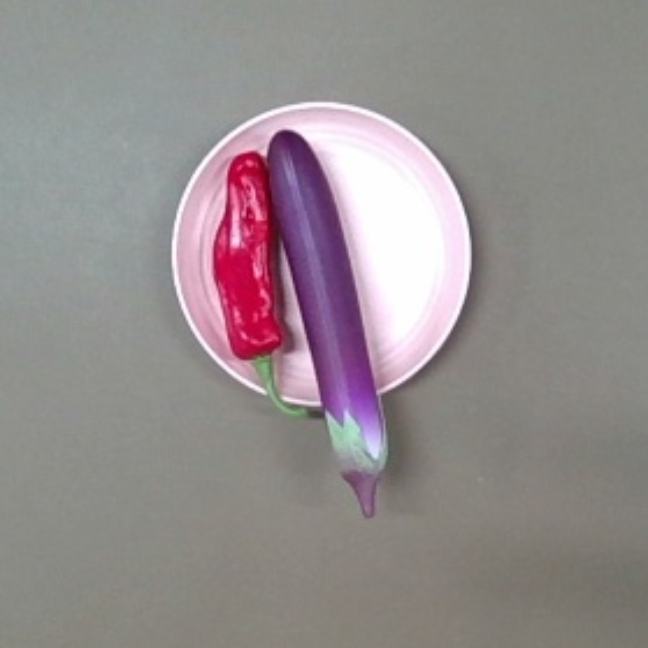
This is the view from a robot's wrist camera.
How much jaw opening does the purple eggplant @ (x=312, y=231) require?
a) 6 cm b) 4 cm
b
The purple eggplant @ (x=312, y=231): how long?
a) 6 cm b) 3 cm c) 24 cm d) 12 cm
c
